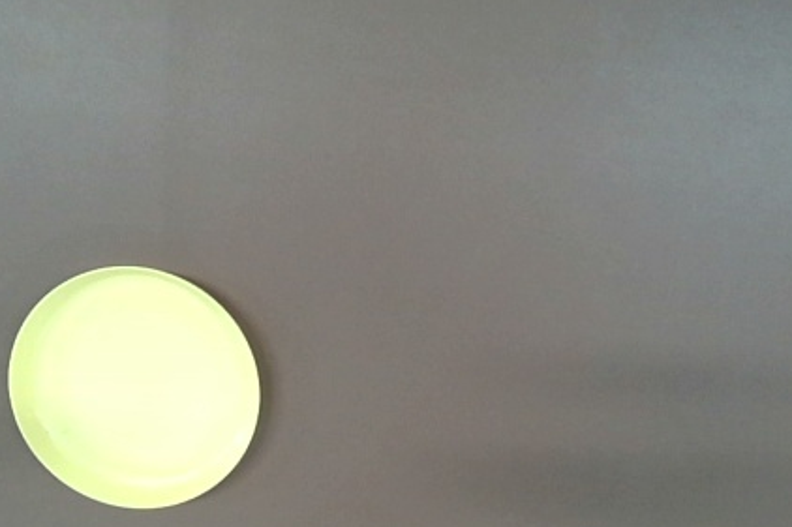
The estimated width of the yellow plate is 18.4 centimetres.
